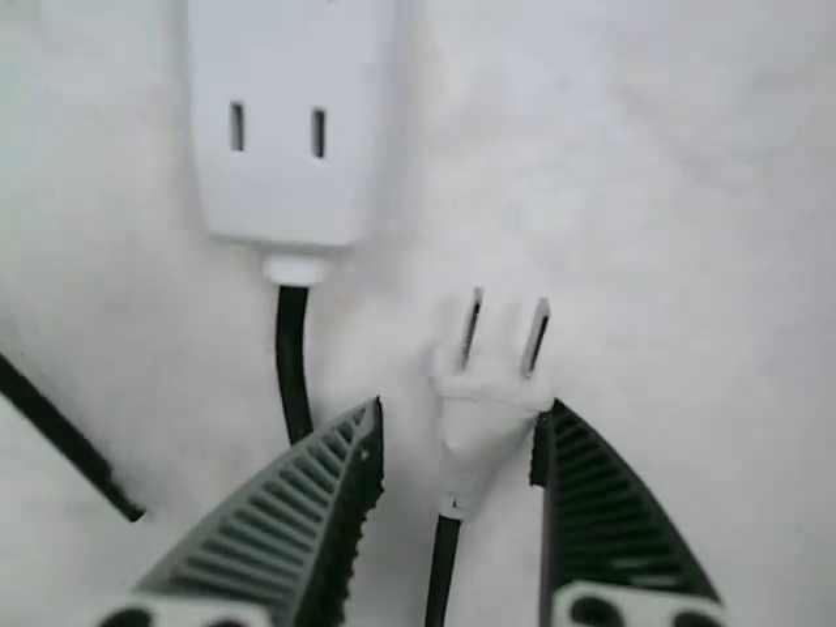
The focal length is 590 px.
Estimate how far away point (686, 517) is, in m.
0.142
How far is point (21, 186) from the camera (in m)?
0.115
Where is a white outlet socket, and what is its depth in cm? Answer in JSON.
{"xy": [289, 118], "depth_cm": 10.5}
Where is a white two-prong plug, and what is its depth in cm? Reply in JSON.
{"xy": [490, 379], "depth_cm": 12.5}
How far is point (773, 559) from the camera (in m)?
0.146
